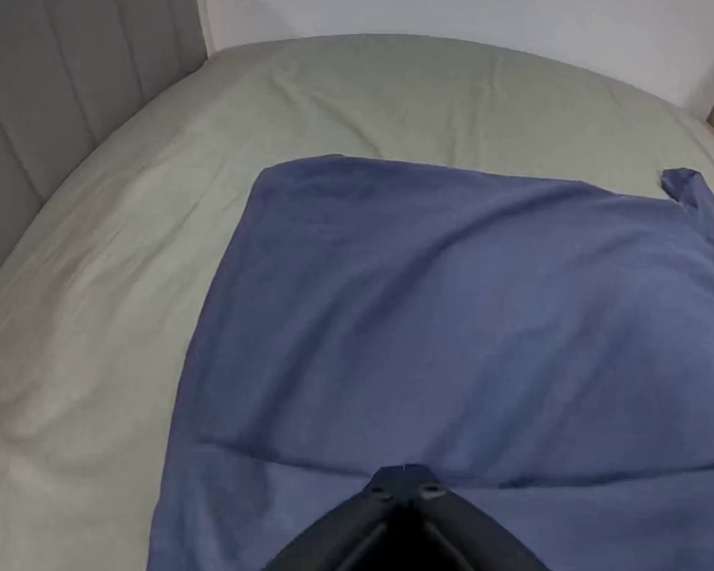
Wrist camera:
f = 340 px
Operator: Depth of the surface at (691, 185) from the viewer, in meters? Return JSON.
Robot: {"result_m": 0.294}
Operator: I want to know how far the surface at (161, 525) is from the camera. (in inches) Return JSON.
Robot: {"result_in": 5.4}
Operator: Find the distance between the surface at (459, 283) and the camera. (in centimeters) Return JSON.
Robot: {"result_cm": 21.7}
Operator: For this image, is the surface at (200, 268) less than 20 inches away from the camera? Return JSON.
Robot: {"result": true}
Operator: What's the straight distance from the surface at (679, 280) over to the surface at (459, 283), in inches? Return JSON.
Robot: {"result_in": 8.2}
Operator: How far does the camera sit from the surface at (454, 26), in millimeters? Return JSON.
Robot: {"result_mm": 691}
